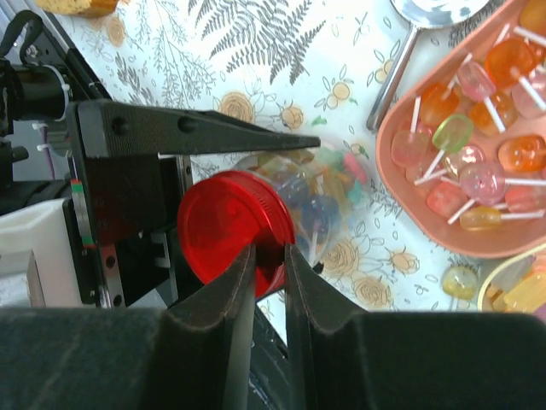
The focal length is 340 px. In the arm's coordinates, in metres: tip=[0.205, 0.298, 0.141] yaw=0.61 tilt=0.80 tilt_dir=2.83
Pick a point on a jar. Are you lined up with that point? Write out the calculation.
Jar: pixel (299, 196)
Going straight down, the gripper lands at: (270, 251)
Gap right in the picture ≈ 0.000 m
Gap up in the picture ≈ 0.021 m
Picture right, in the arm's axes = (cos(yaw), sin(yaw)) = (cos(0.61), sin(0.61)) = (0.820, 0.573)
Picture up, in the arm's axes = (-sin(yaw), cos(yaw)) = (-0.573, 0.820)
Move = gap right · picture right + gap up · picture up = 0.000 · (0.820, 0.573) + 0.021 · (-0.573, 0.820) = (-0.012, 0.017) m
New position = tip + move = (0.205, 0.298) + (-0.012, 0.017) = (0.193, 0.315) m
Length of the move = √((-0.012)² + 0.017²) = 0.021 m
Lined up (within 0.02 m)? 0.021 ≥ 0.02, so no
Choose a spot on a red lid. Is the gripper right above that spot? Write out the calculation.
Red lid: pixel (230, 211)
Going straight down, the gripper lands at: (270, 251)
Gap right in the picture ≈ -0.022 m
Gap up in the picture ≈ 0.015 m
Picture right, in the arm's axes = (cos(yaw), sin(yaw)) = (cos(0.61), sin(0.61)) = (0.820, 0.573)
Picture up, in the arm's axes = (-sin(yaw), cos(yaw)) = (-0.573, 0.820)
Move = gap right · picture right + gap up · picture up = -0.022 · (0.820, 0.573) + 0.015 · (-0.573, 0.820) = (-0.027, 0.000) m
New position = tip + move = (0.205, 0.298) + (-0.027, 0.000) = (0.178, 0.298) m
Length of the move = √((-0.027)² + 0.000²) = 0.027 m
Lined up (within 0.02 m)? 0.027 ≥ 0.02, so no
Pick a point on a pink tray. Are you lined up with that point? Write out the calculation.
Pink tray: pixel (516, 237)
Going straight down, the gripper lands at: (270, 251)
Gap right in the picture ≈ 0.096 m
Gap up in the picture ≈ -0.004 m
Picture right, in the arm's axes = (cos(yaw), sin(yaw)) = (cos(0.61), sin(0.61)) = (0.820, 0.573)
Picture up, in the arm's axes = (-sin(yaw), cos(yaw)) = (-0.573, 0.820)
Move = gap right · picture right + gap up · picture up = 0.096 · (0.820, 0.573) + (-0.004) · (-0.573, 0.820) = (0.081, 0.052) m
New position = tip + move = (0.205, 0.298) + (0.081, 0.052) = (0.286, 0.350) m
Length of the move = √(0.081² + 0.052²) = 0.096 m
Lined up (within 0.02 m)? 0.096 ≥ 0.02, so no
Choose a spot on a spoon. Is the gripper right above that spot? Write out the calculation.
Spoon: pixel (425, 14)
Going straight down, the gripper lands at: (270, 251)
Gap right in the picture ≈ 0.037 m
Gap up in the picture ≈ 0.113 m
Picture right, in the arm's axes = (cos(yaw), sin(yaw)) = (cos(0.61), sin(0.61)) = (0.820, 0.573)
Picture up, in the arm's axes = (-sin(yaw), cos(yaw)) = (-0.573, 0.820)
Move = gap right · picture right + gap up · picture up = 0.037 · (0.820, 0.573) + 0.113 · (-0.573, 0.820) = (-0.034, 0.114) m
New position = tip + move = (0.205, 0.298) + (-0.034, 0.114) = (0.171, 0.412) m
Length of the move = √((-0.034)² + 0.114²) = 0.119 m
Lined up (within 0.02 m)? 0.119 ≥ 0.02, so no
